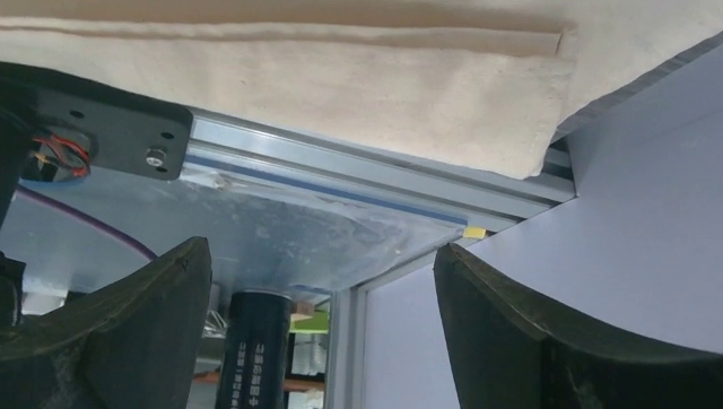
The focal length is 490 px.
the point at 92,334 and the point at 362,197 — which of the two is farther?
the point at 362,197

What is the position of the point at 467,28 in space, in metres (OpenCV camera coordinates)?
(0.035, -0.058, 0.161)

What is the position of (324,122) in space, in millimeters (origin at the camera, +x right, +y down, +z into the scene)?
(-14, -32, 187)

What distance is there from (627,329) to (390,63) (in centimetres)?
18.0

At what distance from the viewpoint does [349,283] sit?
491mm

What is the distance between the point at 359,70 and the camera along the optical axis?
0.550ft

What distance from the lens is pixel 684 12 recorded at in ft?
0.517

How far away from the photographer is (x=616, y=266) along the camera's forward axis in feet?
0.845

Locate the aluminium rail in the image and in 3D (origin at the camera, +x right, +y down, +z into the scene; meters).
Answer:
(366, 177), at (0.003, -0.015, 0.279)

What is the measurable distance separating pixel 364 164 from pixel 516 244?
13.0 centimetres

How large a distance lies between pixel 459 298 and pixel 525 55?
91mm

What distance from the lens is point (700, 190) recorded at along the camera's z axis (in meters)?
0.224

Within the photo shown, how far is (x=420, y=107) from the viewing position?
17.7 cm

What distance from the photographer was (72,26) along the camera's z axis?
0.150 m

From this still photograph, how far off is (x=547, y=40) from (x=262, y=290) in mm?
435

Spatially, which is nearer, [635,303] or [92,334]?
[92,334]

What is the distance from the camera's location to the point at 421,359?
0.407 m

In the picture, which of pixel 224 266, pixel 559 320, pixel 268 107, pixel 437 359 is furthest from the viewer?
pixel 224 266
